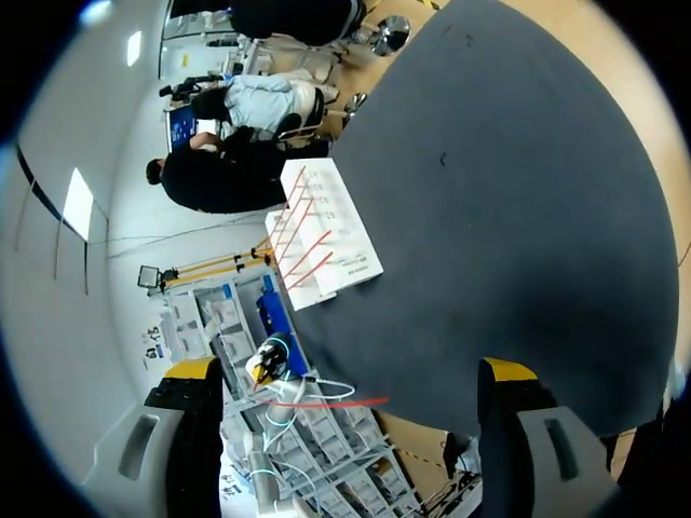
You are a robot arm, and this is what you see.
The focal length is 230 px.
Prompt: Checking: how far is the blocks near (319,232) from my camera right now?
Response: about 39.7 centimeters

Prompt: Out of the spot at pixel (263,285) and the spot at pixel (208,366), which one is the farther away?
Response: the spot at pixel (263,285)

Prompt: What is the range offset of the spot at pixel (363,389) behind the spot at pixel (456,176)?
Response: about 38.2 centimeters

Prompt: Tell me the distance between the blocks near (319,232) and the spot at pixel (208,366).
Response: about 33.9 centimeters

